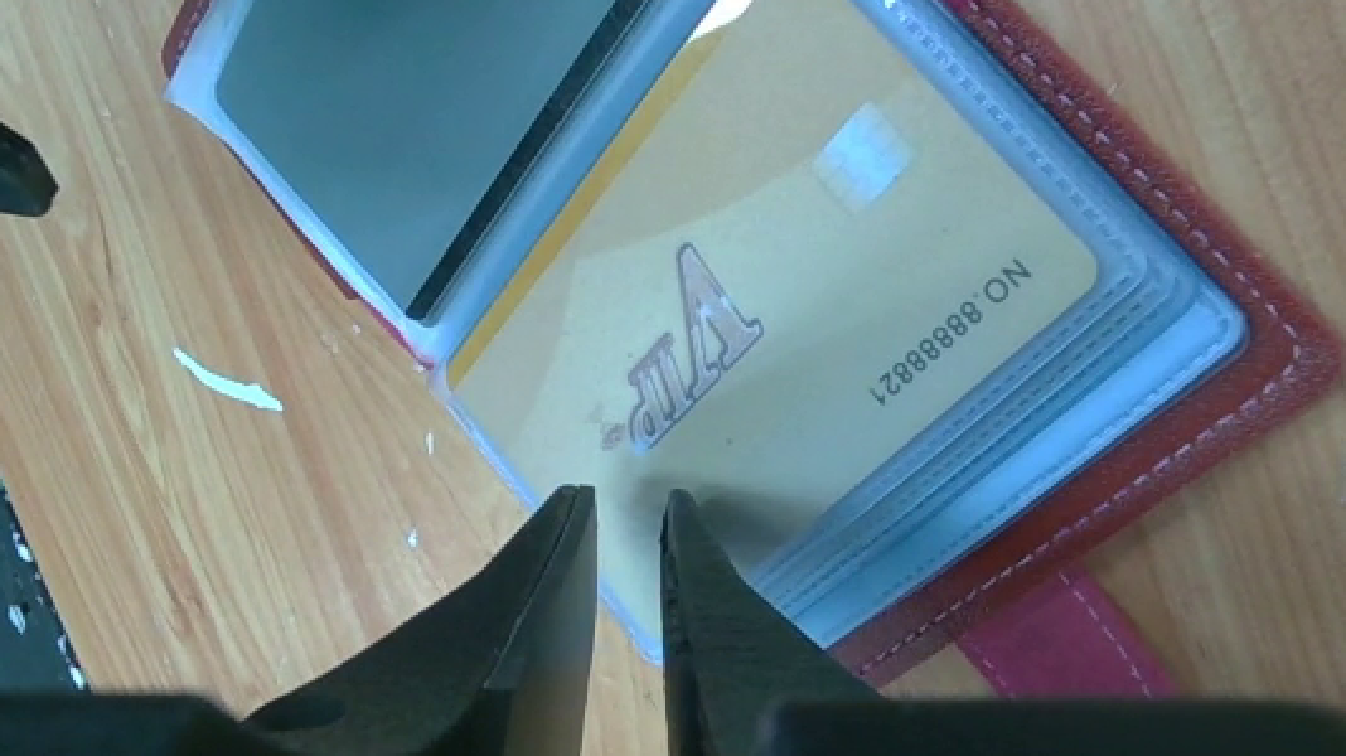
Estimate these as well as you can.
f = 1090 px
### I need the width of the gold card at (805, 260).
I'd say 5.4cm.

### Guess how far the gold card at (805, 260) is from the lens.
I'd say 13.1cm.

